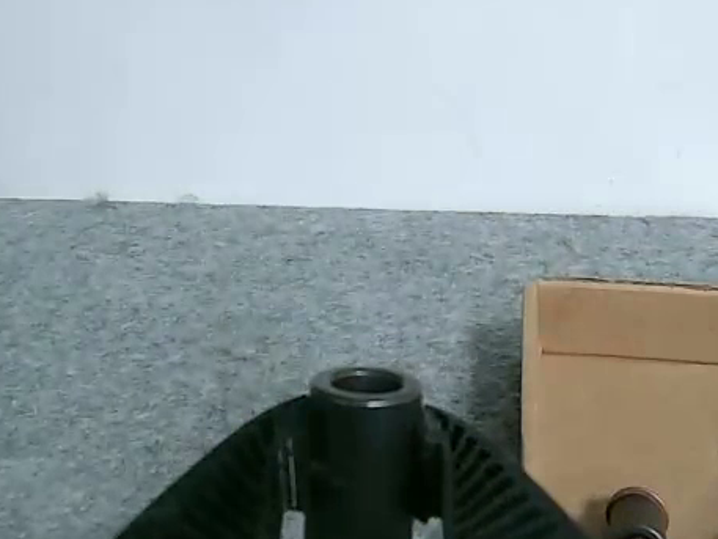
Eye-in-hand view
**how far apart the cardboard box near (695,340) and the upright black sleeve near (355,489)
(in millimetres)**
~246 mm

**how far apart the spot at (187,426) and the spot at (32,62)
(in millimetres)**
~276 mm

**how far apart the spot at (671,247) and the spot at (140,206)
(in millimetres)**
~341 mm

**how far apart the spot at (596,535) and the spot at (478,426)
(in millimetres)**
~66 mm

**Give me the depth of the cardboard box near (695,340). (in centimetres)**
~31.1 cm

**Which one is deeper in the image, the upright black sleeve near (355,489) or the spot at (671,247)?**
the spot at (671,247)

